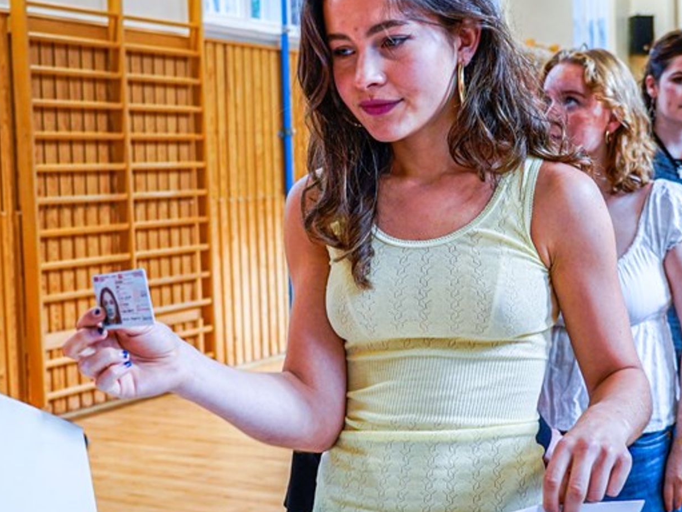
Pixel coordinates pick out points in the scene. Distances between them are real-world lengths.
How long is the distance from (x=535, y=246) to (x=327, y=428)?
313 millimetres

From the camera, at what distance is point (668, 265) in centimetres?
196

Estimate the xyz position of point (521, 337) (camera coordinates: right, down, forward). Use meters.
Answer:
(0.19, 0.09, 1.11)

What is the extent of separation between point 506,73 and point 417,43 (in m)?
0.14

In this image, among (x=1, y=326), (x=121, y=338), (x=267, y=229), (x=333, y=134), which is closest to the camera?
(x=121, y=338)

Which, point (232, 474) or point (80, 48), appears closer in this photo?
point (232, 474)

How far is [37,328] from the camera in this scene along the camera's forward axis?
5.62 metres

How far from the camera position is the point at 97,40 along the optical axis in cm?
598

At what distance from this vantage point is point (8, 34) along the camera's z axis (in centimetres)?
553

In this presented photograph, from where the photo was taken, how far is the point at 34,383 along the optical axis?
5669mm

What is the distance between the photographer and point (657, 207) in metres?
1.93

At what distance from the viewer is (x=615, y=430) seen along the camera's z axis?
103 centimetres

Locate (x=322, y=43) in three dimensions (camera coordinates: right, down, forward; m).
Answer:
(-0.02, -0.23, 1.15)

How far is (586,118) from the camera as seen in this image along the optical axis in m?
1.96

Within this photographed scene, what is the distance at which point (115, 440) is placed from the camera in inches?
207

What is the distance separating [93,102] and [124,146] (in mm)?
311

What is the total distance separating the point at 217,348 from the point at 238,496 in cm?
273

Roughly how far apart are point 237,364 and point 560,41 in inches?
251

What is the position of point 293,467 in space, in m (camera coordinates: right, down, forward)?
(-0.07, 0.33, 1.67)

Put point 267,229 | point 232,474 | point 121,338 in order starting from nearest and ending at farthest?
1. point 121,338
2. point 232,474
3. point 267,229

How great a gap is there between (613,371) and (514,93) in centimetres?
33

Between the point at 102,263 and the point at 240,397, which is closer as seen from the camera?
the point at 240,397

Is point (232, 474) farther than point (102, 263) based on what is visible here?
No
